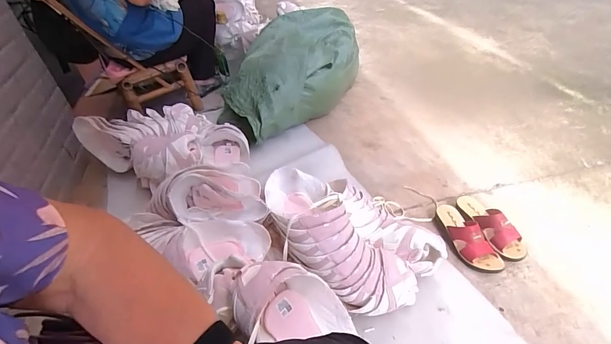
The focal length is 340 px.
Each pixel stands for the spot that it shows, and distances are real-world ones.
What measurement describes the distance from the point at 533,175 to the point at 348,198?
727 millimetres

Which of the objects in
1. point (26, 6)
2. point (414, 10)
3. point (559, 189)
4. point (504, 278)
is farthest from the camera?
point (414, 10)

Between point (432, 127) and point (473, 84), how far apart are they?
46.0cm

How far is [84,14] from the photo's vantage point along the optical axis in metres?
1.154

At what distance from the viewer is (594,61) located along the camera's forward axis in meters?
1.793

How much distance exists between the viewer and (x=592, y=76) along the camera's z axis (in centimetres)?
165.6

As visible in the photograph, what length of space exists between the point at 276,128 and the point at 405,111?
56.8 centimetres

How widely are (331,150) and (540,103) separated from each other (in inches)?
39.42

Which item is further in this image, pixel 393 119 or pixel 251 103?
pixel 393 119

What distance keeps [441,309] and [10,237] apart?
836mm

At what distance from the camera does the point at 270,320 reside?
0.545 m

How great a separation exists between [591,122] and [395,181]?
90.6cm

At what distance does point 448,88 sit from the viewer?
5.336 ft

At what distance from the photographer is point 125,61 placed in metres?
1.329

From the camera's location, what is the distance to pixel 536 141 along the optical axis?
129.9 centimetres

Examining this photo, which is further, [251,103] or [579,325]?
[251,103]

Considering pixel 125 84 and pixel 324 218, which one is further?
pixel 125 84

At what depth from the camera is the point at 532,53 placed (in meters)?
1.877

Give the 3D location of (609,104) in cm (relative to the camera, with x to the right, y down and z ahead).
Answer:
(129.1, -28.8, 145.8)

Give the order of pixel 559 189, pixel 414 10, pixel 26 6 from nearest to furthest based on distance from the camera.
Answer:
1. pixel 559 189
2. pixel 26 6
3. pixel 414 10

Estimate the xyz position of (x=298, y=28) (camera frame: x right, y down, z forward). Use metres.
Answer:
(-0.033, -0.647, 1.546)

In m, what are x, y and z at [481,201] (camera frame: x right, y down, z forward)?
(0.537, 0.089, 1.048)

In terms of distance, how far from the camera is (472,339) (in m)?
0.759
